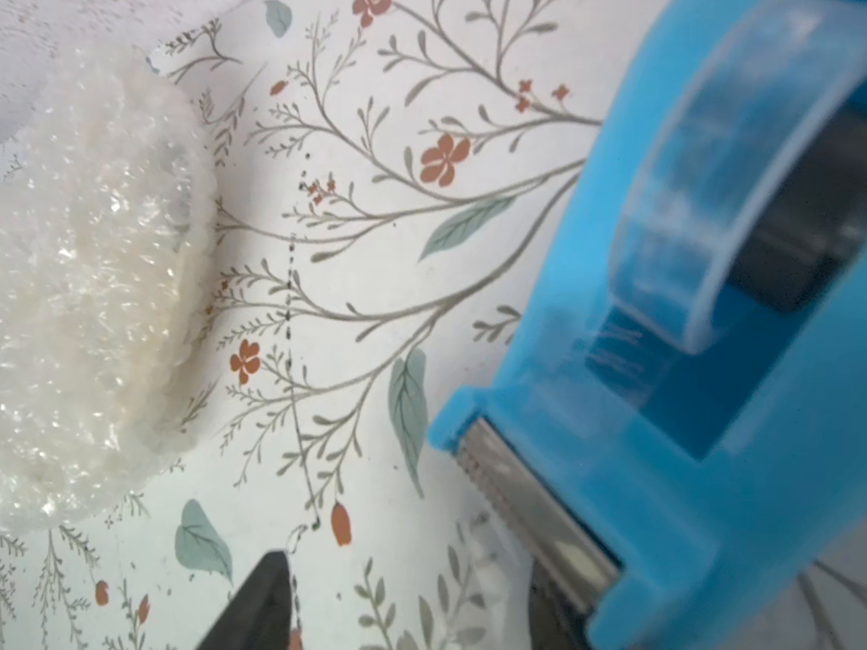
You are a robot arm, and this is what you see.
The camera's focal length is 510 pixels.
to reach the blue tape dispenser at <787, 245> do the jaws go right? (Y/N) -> Y
